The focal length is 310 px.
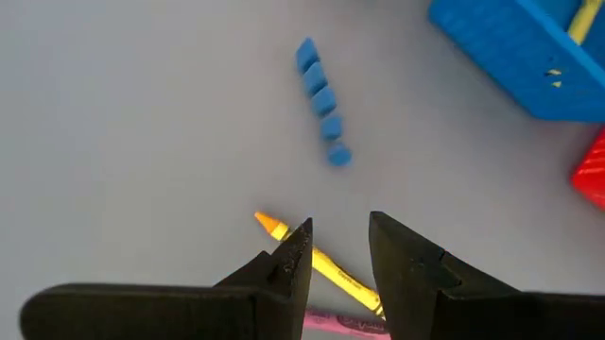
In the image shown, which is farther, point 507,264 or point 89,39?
point 507,264

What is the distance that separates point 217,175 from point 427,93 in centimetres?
12.2

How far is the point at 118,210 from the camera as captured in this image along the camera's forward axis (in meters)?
0.152

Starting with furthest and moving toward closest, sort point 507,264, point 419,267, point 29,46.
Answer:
point 507,264
point 29,46
point 419,267

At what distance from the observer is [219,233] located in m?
0.157

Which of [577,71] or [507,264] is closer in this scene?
[577,71]

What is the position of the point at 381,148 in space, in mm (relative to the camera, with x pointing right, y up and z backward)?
(41, 13, -166)

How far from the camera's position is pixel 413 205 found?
0.549 ft

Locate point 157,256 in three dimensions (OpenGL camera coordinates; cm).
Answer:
(-7.4, -4.2, -15.3)

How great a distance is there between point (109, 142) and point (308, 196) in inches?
4.09

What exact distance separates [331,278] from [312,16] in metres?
0.137

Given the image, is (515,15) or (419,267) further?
(515,15)

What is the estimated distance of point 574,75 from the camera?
0.120 m

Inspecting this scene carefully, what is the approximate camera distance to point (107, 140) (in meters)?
0.151

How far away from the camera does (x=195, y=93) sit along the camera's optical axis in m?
0.156

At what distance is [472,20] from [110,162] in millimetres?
184

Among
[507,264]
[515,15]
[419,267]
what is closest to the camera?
[419,267]

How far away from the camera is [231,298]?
3.5cm

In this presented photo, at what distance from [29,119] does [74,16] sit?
0.055 m

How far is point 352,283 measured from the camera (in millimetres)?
155

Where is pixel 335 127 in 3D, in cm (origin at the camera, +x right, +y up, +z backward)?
(1.5, 2.2, -15.0)

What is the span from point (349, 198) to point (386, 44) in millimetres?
86

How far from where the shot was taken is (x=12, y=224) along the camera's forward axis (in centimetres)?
14.7
